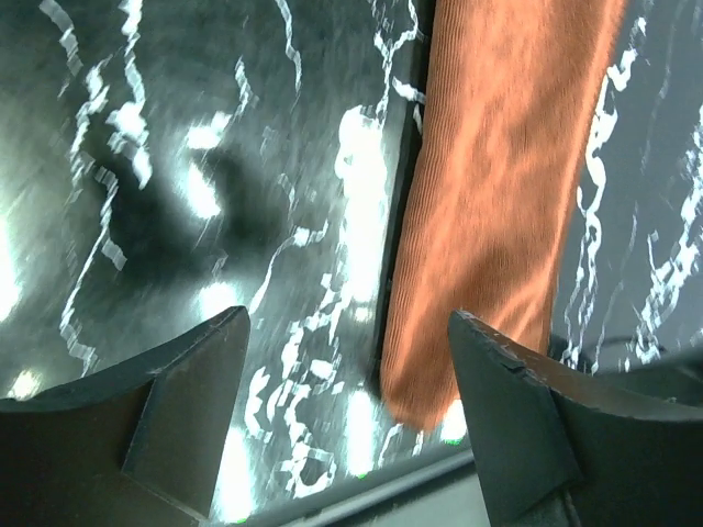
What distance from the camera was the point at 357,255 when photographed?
0.684 ft

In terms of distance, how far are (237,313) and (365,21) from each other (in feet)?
0.426

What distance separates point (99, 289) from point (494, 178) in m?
0.190

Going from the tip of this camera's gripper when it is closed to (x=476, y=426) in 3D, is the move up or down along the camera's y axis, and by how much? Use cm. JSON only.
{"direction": "down", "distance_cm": 2.6}

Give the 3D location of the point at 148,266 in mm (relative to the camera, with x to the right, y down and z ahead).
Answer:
(-79, -1, 165)

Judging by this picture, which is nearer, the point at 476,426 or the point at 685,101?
the point at 476,426

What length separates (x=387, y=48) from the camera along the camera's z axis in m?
0.184

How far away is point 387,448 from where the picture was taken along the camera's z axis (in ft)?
0.850

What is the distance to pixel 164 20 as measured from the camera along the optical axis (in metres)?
0.144

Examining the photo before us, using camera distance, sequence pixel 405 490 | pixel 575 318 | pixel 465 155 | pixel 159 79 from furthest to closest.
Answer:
pixel 575 318 → pixel 405 490 → pixel 465 155 → pixel 159 79

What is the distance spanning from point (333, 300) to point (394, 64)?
11.1 cm

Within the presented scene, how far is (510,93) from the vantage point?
0.212 meters

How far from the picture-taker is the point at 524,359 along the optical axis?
100 mm

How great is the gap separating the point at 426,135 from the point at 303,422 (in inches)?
6.16

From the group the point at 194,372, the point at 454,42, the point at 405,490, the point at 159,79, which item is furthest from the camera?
the point at 405,490

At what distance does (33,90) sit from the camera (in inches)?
5.27

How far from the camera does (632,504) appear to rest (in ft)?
0.196

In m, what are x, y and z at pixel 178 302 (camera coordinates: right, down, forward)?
(-0.071, 0.014, 0.175)

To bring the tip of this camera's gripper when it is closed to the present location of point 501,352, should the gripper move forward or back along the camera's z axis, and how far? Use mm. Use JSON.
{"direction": "back", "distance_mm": 44}

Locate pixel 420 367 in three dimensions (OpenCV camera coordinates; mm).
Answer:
(36, 53, 229)

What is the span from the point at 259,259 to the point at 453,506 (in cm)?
24.3

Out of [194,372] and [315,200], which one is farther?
[315,200]

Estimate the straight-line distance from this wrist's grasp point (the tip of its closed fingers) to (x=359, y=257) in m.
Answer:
0.065

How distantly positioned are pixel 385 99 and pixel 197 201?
0.093 meters

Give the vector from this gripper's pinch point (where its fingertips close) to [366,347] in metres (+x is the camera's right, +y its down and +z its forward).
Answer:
(0.009, 0.023, 0.079)

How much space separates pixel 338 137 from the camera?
18.6 cm
